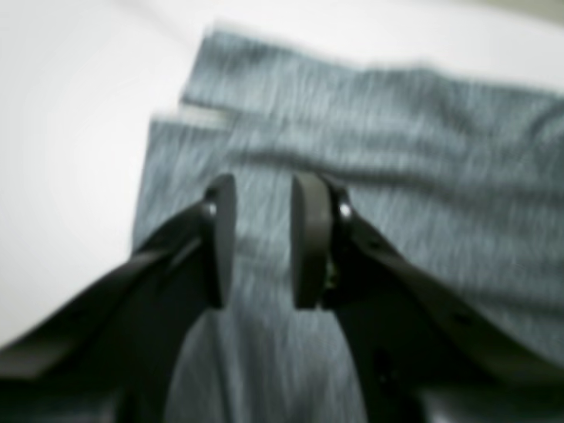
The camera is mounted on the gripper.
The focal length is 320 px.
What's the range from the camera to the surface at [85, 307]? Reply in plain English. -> Its depth is about 5.9 cm.
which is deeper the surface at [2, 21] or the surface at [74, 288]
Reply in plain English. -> the surface at [2, 21]
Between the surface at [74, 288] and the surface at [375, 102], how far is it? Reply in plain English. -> roughly 24.3 cm
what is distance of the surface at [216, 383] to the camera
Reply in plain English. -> Looks like 16.2 cm.
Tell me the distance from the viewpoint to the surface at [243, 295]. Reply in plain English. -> 18.1 cm.
